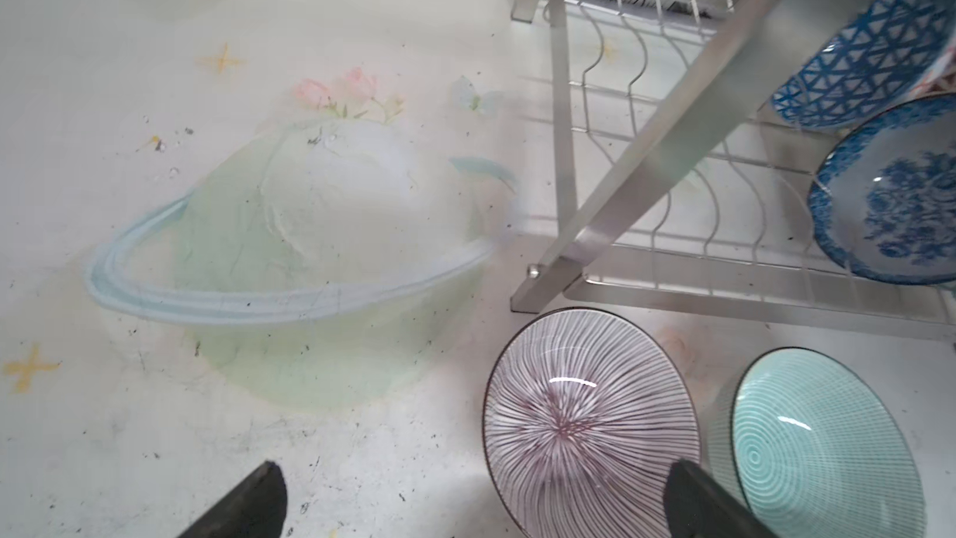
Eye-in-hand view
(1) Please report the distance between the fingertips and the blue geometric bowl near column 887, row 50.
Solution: 403 mm
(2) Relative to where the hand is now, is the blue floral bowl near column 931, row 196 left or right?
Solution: right
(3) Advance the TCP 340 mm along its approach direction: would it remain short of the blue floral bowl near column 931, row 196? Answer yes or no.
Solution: no
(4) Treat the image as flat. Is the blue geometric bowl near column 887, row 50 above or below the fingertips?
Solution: above
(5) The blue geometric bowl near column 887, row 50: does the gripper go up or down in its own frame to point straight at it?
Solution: up
